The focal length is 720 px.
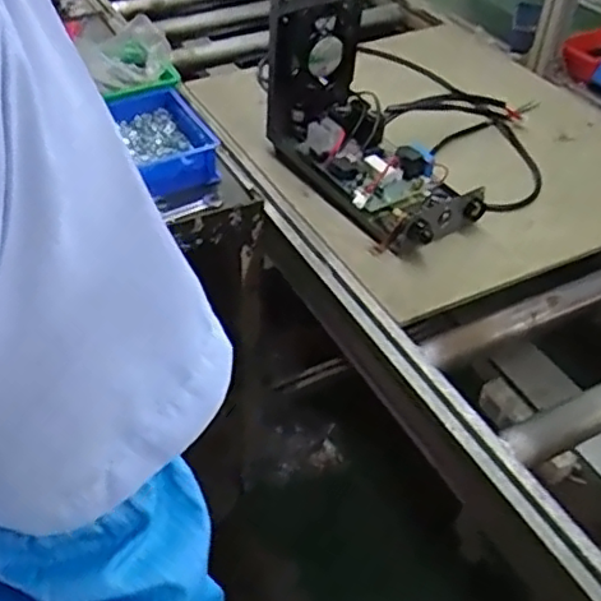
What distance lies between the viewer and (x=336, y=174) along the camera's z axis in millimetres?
1067

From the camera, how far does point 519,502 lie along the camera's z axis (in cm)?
70.2

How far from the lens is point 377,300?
3.003 ft

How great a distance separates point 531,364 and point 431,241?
267 millimetres

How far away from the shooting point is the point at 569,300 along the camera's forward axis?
956mm

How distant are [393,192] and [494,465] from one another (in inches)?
17.99

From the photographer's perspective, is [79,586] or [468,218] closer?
[79,586]

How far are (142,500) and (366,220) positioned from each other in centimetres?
75.5

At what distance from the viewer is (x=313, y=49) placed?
109.1 cm

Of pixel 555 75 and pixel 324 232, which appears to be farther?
pixel 555 75

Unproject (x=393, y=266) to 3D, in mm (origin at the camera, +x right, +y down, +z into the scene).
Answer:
(125, -46, 973)

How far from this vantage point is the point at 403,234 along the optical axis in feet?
3.208

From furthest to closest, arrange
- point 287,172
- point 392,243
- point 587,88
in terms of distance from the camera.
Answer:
point 587,88 → point 287,172 → point 392,243

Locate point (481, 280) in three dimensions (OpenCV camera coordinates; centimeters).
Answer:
(23.6, -2.7, 94.9)

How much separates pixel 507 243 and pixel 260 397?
67.9cm

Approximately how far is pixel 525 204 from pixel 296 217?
0.340 metres

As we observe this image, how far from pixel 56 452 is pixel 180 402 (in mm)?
61

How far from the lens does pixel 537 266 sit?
980 mm

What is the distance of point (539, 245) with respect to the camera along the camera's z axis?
1.075 m

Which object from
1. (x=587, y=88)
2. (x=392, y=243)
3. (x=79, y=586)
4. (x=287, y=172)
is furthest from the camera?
(x=587, y=88)

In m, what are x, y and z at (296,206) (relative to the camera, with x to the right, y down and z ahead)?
(-0.006, -0.141, 1.074)

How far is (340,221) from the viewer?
3.429 feet

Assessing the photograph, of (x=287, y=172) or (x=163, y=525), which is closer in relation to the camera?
(x=163, y=525)
